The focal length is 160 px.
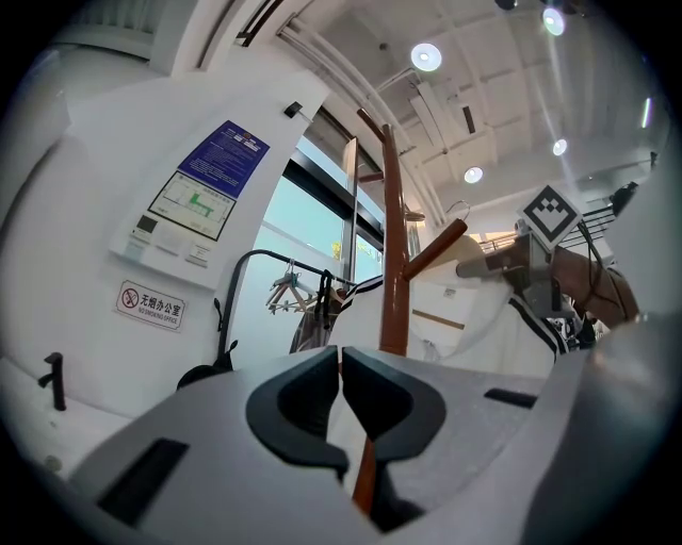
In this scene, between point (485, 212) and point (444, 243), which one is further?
point (485, 212)

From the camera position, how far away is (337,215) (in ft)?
5.926

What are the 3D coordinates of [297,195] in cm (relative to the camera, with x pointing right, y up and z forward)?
(-39.1, 69.4, 142.3)

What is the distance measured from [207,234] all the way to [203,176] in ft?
0.892

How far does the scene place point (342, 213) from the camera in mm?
1820

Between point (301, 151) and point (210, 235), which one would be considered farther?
point (301, 151)

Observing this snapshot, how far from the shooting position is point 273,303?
780mm

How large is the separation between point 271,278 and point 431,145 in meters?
4.800

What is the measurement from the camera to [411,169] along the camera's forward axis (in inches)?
136.97

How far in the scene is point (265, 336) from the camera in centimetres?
86.2

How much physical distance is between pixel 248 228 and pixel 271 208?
63.4 centimetres

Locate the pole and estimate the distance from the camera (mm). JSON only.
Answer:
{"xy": [389, 246], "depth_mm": 209}

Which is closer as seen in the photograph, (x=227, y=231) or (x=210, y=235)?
(x=210, y=235)

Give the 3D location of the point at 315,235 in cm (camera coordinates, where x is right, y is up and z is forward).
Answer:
(-21.9, 30.9, 148.8)

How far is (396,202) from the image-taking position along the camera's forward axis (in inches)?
9.25

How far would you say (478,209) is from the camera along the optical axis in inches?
157.61

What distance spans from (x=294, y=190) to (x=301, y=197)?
93mm

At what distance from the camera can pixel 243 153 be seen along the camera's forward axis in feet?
2.135
